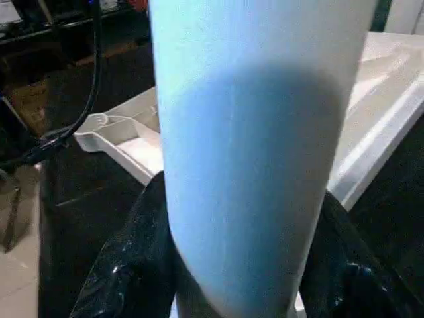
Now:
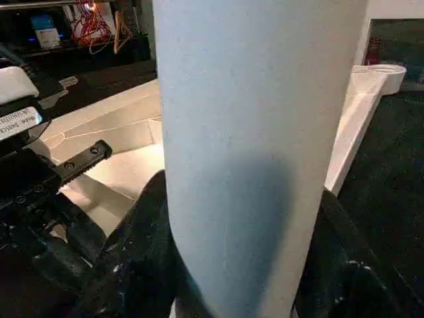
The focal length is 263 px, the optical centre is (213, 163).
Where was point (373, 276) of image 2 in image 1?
on the gripper
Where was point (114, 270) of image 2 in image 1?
on the gripper
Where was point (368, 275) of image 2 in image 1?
on the gripper
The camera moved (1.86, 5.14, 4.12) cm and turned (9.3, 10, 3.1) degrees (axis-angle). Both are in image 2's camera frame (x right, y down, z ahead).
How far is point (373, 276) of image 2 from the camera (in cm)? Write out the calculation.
Match in image 1: it moves with the camera, so can't triangulate
Depth by eye ≈ 5.6 cm
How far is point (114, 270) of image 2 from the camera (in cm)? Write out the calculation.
Match in image 1: it moves with the camera, so can't triangulate
Depth by eye ≈ 5.5 cm
